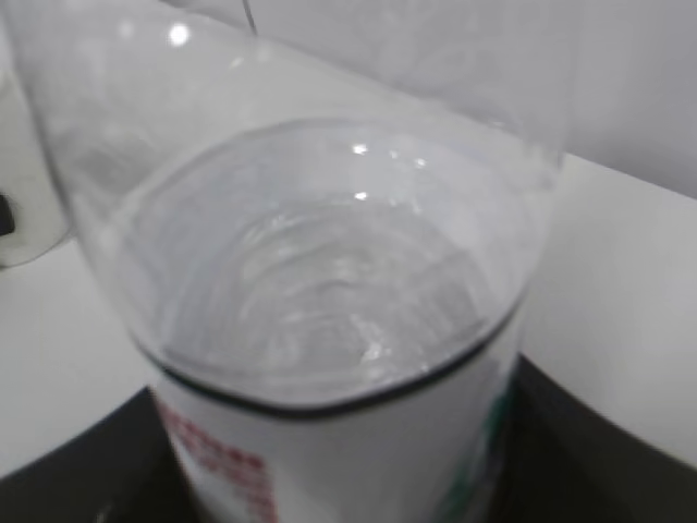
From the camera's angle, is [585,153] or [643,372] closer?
[643,372]

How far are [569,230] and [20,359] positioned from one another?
0.916 ft

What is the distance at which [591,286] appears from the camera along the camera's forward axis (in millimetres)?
247

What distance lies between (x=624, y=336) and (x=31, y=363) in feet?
0.89

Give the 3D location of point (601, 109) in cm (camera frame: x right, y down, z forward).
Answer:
(13.4, -7.1, 28.9)

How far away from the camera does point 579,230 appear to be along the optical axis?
0.889ft

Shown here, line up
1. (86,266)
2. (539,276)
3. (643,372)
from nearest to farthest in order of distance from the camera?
(643,372), (539,276), (86,266)

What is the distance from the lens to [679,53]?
246 millimetres

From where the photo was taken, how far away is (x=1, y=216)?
286 mm

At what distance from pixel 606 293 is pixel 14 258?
1.033 feet

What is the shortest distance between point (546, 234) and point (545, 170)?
0.05 meters

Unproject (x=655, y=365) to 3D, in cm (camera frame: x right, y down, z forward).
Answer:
(12.2, 5.0, 21.6)

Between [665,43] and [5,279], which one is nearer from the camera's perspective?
[665,43]

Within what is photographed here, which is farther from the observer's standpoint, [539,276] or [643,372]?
[539,276]

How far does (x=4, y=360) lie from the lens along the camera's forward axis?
0.866ft

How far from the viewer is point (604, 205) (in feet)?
0.92

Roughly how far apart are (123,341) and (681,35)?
29.5cm

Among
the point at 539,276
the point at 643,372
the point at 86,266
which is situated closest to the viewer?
the point at 643,372

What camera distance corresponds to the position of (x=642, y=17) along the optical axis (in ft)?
0.81

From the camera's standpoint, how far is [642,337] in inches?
8.88

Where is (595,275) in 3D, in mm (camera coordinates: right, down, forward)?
(114, 16, 251)

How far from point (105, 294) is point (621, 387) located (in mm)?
248

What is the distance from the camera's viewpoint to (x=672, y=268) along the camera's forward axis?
248mm
